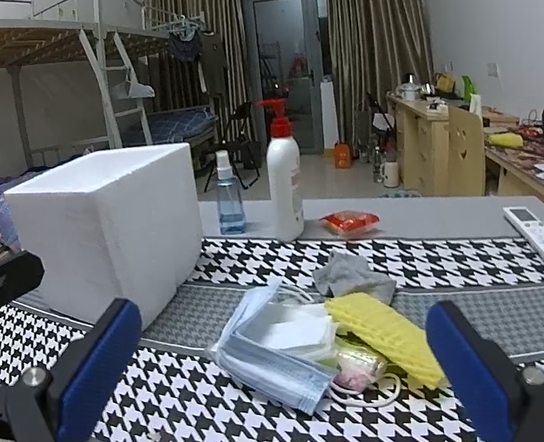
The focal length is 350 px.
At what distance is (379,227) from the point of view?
0.515 metres

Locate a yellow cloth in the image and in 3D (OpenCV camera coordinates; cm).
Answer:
(381,336), at (8.3, 8.8, 24.4)

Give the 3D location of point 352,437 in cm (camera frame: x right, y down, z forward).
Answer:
(5.5, 15.6, 20.8)

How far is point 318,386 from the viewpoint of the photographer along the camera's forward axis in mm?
239

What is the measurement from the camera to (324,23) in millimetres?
3524

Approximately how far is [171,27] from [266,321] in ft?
11.085

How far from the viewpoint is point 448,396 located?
22.3 centimetres

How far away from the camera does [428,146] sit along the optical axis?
5.872 feet

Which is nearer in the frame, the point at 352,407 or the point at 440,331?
the point at 440,331

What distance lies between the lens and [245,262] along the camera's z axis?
464mm

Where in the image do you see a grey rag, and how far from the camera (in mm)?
(353, 273), 391 mm

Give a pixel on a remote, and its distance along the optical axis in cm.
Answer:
[543,237], 36.8 cm

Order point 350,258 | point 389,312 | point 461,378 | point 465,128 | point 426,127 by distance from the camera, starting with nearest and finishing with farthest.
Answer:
point 461,378
point 389,312
point 350,258
point 465,128
point 426,127

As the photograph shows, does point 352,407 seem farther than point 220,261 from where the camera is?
No

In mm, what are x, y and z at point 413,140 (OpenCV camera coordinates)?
(1077, -606, 2436)

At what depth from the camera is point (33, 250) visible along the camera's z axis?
1.106ft

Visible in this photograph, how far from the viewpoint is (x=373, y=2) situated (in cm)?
315.5

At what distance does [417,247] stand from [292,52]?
3881 mm

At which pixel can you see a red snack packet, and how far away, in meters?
(350, 222), 0.486 meters

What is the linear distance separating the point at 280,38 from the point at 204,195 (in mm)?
2148

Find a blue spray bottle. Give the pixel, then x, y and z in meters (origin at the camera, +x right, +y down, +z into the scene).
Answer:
(229, 194), at (-0.066, -0.040, 0.530)

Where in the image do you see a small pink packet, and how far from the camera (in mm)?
(359, 369), 244 mm

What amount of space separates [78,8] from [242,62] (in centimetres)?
198.3
